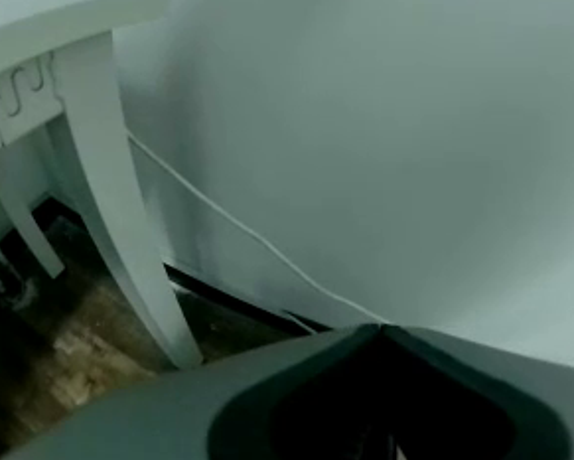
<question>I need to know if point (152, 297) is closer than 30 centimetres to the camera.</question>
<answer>no</answer>
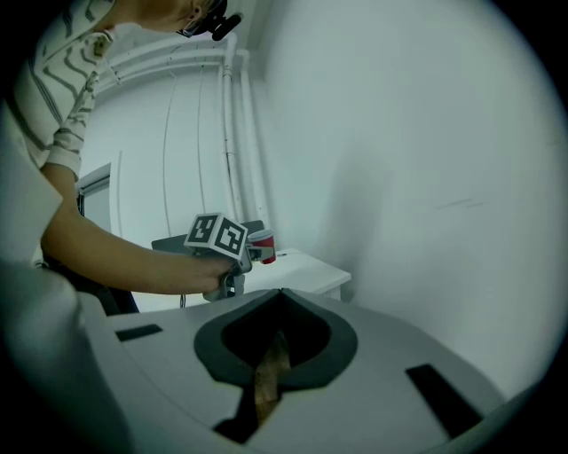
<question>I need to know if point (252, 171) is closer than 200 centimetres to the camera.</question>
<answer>yes</answer>
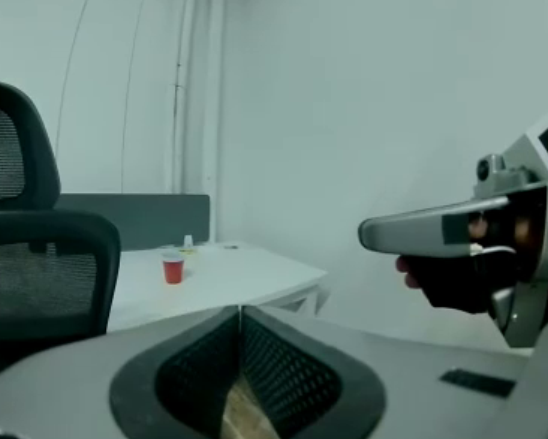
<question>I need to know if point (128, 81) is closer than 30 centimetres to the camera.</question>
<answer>no</answer>
